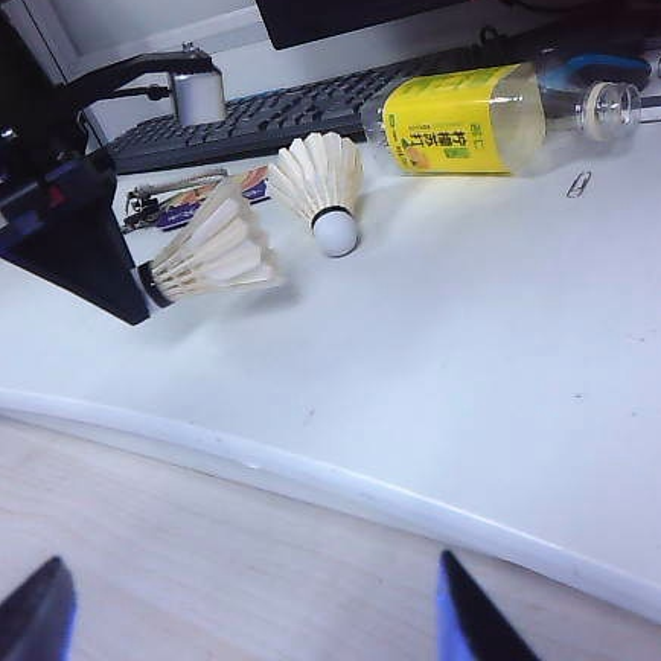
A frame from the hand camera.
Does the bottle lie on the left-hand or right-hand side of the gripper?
right
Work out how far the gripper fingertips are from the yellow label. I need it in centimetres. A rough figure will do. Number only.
37
